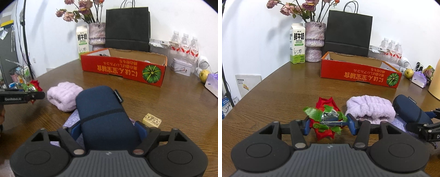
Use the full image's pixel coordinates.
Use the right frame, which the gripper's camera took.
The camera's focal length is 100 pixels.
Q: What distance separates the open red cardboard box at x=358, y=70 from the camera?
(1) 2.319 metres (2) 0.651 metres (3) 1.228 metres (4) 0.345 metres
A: 4
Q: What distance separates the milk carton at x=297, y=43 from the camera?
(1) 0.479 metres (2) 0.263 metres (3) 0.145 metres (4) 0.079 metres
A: 1
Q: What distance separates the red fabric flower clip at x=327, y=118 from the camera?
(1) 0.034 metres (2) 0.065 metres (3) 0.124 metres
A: 3
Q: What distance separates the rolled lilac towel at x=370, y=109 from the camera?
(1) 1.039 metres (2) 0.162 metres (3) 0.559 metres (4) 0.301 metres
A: 2
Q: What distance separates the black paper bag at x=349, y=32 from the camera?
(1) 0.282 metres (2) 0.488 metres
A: 2
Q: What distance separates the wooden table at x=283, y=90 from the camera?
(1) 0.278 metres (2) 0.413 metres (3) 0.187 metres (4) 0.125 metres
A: 1
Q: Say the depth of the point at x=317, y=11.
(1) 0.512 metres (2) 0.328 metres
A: 1
